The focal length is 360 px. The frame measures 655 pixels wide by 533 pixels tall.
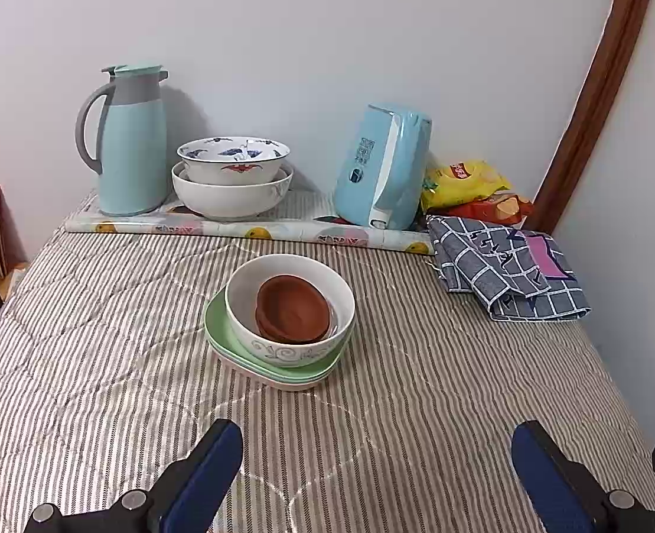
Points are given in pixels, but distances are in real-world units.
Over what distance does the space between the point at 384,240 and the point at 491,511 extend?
0.400m

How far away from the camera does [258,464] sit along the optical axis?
0.267 meters

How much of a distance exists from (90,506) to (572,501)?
12.78 inches

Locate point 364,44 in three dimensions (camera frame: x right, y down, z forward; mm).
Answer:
(49, -396, 556)

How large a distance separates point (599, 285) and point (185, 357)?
2.436 ft

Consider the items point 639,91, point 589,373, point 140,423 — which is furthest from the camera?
point 639,91

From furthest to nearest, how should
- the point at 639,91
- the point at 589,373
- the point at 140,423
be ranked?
the point at 639,91 > the point at 589,373 > the point at 140,423

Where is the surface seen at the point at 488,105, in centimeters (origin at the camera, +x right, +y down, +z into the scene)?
(30.6, -33.8, 63.1)

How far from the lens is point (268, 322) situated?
0.313 m

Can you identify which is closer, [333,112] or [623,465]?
[623,465]

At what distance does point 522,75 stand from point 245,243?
2.040 ft

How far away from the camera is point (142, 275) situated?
431 millimetres

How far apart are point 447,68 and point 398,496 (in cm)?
67.9

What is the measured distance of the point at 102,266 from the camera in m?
0.433

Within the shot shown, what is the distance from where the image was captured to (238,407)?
310 mm

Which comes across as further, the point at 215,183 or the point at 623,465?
the point at 215,183

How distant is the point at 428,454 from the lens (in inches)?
11.54

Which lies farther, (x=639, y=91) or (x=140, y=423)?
(x=639, y=91)

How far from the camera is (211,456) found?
8.8 centimetres

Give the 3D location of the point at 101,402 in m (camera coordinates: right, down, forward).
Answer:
(-0.224, 0.118, 0.284)

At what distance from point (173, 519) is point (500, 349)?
1.487 ft

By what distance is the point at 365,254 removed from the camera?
1.798ft

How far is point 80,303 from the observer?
0.376m
